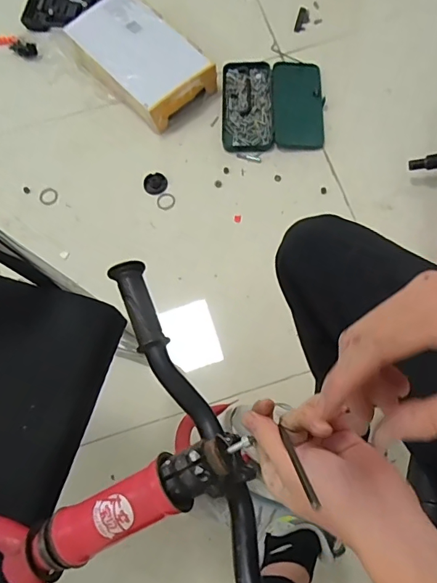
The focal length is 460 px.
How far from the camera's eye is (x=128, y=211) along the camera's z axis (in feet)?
3.572

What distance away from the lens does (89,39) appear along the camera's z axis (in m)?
1.118

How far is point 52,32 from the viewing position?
123.4 cm

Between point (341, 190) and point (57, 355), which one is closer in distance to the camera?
point (57, 355)

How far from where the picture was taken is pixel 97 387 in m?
0.504

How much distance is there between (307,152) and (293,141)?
4.1cm

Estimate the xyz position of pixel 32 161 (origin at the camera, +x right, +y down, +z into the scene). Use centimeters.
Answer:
(-44.1, -30.6, 116.5)

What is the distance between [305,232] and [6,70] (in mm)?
1085

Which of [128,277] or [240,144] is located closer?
[128,277]

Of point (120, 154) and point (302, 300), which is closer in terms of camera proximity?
point (302, 300)

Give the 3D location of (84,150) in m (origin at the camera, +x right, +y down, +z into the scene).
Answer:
(-0.319, -0.336, 1.167)

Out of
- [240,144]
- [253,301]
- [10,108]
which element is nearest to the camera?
[253,301]

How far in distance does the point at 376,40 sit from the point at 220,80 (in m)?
0.419

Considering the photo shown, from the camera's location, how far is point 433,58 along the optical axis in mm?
1183

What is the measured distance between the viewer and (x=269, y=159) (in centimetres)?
110.9

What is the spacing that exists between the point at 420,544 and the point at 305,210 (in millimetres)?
867

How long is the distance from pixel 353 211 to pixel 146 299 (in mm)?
738

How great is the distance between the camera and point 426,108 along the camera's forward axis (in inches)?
45.20

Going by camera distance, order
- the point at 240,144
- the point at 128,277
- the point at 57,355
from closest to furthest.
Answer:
the point at 128,277 < the point at 57,355 < the point at 240,144

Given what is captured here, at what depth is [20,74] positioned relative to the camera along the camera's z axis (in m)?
1.235

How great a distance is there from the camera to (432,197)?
104.0 centimetres

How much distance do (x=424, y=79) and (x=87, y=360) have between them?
3.696 ft

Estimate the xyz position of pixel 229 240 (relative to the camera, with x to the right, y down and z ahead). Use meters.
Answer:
(0.027, -0.112, 1.042)
